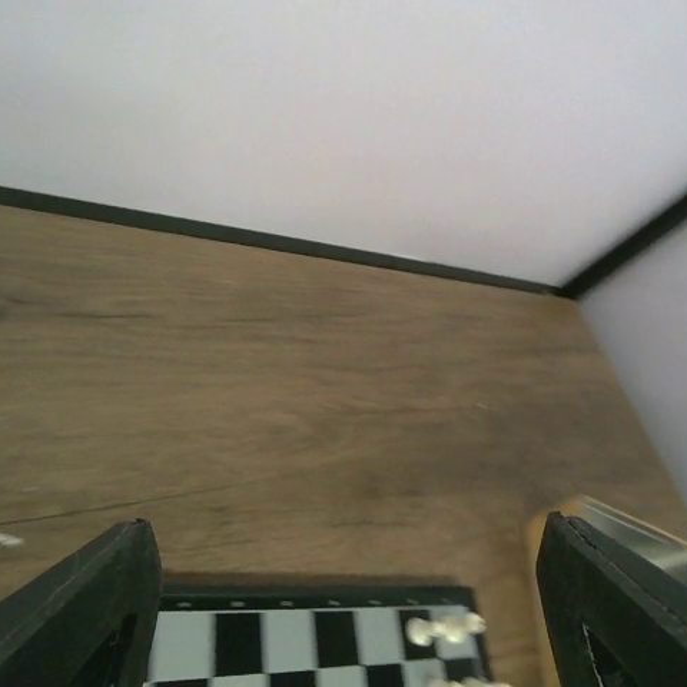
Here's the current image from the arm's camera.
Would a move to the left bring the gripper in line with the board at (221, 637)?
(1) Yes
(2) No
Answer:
1
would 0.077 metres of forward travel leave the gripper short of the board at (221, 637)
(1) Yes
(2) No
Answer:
1
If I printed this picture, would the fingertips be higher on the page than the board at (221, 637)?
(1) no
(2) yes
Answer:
2
